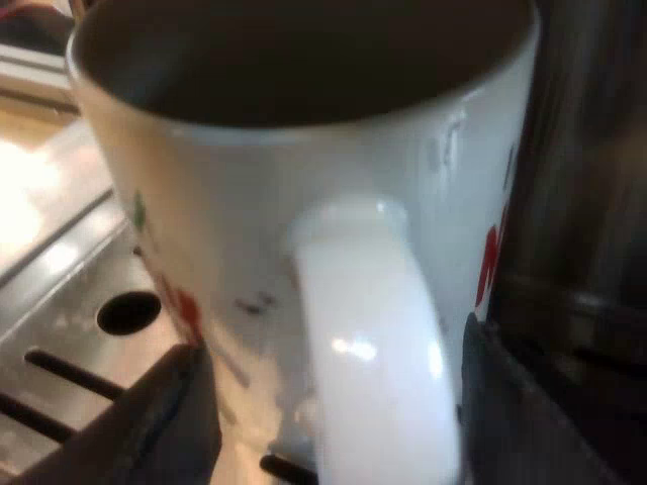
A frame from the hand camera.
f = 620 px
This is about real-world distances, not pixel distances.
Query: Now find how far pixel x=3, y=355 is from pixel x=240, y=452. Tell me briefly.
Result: Best guess: 7.5 cm.
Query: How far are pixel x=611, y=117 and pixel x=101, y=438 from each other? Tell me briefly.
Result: Estimated: 13.6 cm.
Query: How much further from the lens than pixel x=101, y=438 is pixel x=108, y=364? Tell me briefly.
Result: Pixel x=108, y=364 sits 8.5 cm further back.
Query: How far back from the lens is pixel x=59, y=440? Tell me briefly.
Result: Pixel x=59, y=440 sits about 15.5 cm away.
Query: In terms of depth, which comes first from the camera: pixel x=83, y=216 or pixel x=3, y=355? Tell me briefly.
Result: Pixel x=3, y=355 is nearer.
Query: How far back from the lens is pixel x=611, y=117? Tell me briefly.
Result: It's 15.5 cm away.
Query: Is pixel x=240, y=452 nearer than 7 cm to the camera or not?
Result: No
